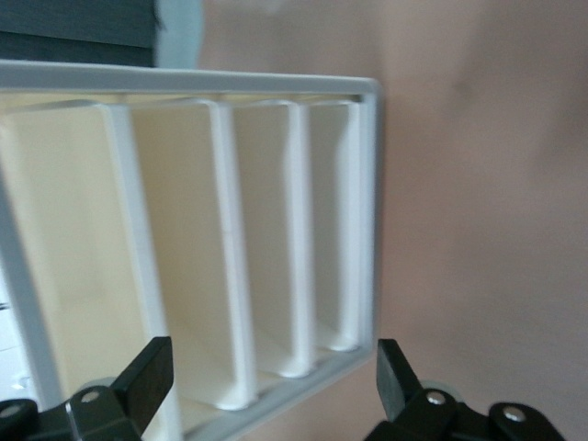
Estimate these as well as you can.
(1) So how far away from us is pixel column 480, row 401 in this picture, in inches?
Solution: Maybe 12in.
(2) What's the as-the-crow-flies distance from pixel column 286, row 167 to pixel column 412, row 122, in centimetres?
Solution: It comes to 11cm.
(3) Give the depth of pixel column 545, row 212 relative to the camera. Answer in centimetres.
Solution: Close to 23cm.
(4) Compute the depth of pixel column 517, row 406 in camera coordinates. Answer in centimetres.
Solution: The camera is 10cm from pixel column 517, row 406.
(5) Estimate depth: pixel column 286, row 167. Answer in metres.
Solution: Estimated at 0.31m.
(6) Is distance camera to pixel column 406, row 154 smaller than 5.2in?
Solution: No
